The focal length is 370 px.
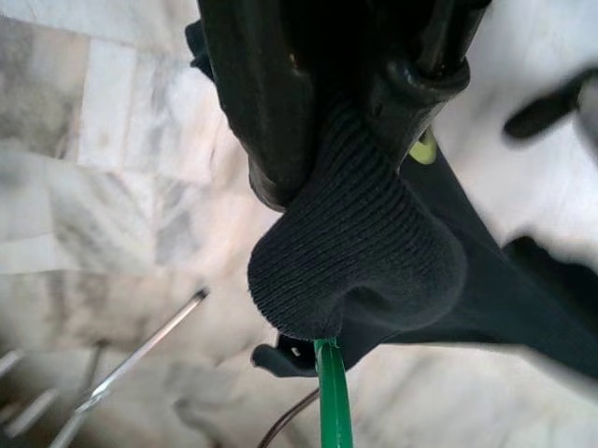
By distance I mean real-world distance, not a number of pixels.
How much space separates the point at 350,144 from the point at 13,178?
123.1 cm

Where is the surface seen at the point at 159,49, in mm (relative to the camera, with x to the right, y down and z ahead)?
(-302, -392, 793)

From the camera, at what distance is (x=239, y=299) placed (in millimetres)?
1024

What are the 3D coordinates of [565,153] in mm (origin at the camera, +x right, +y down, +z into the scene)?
(527, -154, 724)

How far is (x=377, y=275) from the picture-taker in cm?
6.8

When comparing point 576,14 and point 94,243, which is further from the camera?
point 94,243

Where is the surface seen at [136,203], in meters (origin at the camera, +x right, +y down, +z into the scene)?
(-0.422, -0.073, 0.961)

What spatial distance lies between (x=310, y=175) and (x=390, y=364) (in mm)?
1050

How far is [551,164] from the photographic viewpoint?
0.737m

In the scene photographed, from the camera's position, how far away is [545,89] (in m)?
0.687

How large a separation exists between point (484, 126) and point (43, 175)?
3.548 ft

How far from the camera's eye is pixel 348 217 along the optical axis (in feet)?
0.201

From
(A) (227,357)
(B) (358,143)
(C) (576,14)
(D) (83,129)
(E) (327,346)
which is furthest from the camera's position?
(A) (227,357)

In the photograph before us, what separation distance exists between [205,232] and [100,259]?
35.2 cm

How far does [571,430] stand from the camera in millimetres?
1006

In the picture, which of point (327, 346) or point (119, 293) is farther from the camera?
point (119, 293)

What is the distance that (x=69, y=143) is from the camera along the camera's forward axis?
3.039ft

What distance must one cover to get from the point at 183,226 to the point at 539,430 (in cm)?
112.8

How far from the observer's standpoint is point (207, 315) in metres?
1.068

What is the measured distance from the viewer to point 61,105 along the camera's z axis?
0.889 metres

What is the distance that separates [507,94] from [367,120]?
0.787 metres

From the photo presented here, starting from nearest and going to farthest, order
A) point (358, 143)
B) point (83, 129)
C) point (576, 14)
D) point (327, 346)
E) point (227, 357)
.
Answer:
point (358, 143)
point (327, 346)
point (576, 14)
point (83, 129)
point (227, 357)

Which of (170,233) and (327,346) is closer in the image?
(327,346)
